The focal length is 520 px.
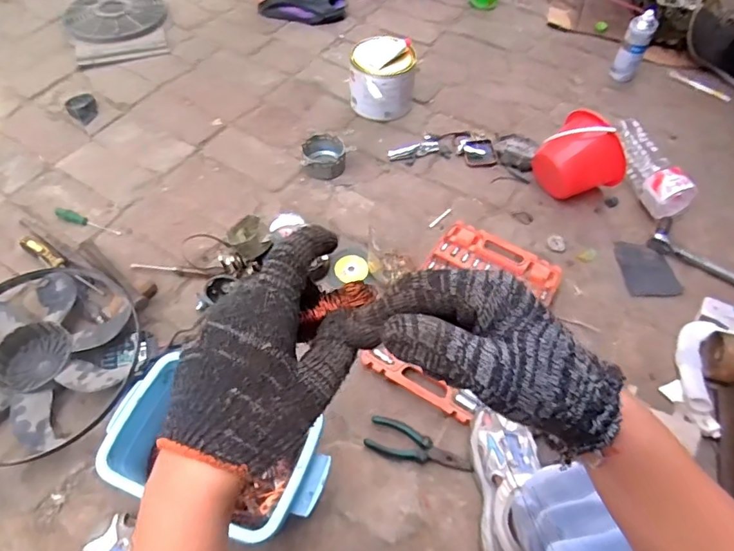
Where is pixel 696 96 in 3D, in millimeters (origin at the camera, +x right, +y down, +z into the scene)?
(901, -491, 1412)

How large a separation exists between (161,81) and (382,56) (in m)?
0.623

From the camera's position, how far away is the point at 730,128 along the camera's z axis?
1326 millimetres

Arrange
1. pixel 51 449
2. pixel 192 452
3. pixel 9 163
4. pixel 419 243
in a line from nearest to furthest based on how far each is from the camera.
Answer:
1. pixel 192 452
2. pixel 51 449
3. pixel 419 243
4. pixel 9 163

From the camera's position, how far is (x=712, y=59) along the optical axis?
1.432 metres

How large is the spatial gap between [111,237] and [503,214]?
2.760ft

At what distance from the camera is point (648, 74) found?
4.746 ft

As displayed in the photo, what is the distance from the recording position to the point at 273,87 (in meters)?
1.383

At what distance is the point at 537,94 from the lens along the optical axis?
1382 mm

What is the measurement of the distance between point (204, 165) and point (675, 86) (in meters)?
1.284

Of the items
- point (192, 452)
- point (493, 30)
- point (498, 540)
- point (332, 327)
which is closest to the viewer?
point (192, 452)

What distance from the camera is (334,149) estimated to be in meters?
1.205

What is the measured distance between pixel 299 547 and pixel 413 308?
0.652 meters

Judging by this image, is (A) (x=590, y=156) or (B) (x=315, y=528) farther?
(A) (x=590, y=156)

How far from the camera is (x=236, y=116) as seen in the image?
1323 mm

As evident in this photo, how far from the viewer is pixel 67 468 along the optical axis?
2.715 feet

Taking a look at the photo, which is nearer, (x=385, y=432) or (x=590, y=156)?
(x=385, y=432)

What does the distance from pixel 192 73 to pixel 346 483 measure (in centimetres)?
114.9

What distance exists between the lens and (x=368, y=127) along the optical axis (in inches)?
51.13

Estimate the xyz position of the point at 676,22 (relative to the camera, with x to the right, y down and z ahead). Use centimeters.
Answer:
(86.8, -71.1, 144.7)

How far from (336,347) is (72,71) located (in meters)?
1.543

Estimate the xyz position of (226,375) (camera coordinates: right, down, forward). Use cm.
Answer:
(-7.3, 5.2, 26.7)

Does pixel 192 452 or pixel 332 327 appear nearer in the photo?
pixel 192 452
